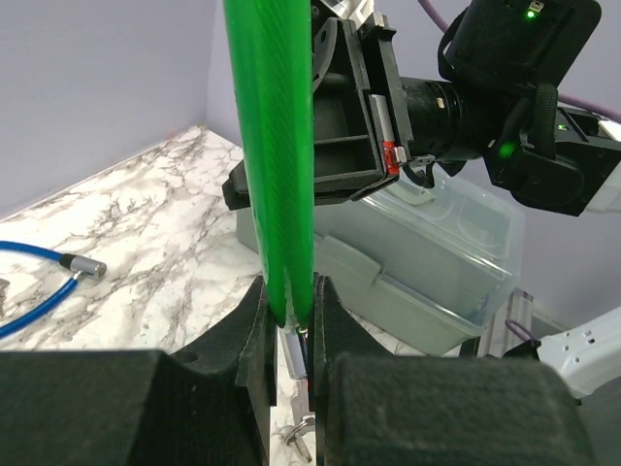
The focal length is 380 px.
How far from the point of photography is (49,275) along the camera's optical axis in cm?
53.0

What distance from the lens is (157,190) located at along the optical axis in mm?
706

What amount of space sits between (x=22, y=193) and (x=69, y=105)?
15.7 cm

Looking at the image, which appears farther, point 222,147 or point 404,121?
point 222,147

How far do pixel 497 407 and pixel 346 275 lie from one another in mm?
517

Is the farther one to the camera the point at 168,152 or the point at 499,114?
the point at 168,152

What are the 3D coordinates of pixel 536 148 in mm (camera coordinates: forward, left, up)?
(253, -149, 60)

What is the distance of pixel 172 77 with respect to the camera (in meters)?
0.749

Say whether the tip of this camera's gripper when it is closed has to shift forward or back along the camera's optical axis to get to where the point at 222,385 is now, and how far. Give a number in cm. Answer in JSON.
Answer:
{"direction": "back", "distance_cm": 9.6}

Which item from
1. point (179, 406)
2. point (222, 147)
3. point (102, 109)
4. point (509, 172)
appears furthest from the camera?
point (222, 147)

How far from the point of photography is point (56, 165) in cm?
61.8

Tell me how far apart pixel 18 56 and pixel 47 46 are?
0.040 meters

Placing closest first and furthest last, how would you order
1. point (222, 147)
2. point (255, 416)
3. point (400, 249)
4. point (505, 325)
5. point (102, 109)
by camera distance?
point (255, 416) → point (400, 249) → point (102, 109) → point (505, 325) → point (222, 147)

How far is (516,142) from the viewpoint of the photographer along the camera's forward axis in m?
0.257

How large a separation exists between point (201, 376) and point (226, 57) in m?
0.878

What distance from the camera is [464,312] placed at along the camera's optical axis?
532 mm

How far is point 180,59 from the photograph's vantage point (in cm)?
74.3

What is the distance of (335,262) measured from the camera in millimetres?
544

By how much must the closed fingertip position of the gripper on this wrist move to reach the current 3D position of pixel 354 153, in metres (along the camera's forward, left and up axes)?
(0.067, -0.030, 0.066)

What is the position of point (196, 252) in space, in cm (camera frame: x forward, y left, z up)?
(63.0, 19.4, -2.5)

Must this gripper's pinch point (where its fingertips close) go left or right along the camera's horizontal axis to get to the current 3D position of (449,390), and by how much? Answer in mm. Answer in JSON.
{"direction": "right", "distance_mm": 18}

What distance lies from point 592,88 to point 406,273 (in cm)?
39.2

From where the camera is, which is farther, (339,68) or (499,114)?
(499,114)

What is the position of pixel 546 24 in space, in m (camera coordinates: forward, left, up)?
(0.218, -0.135, 0.124)

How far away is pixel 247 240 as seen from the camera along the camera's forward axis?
652 millimetres

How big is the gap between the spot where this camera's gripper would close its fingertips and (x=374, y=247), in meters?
0.399

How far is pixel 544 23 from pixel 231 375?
0.261 meters
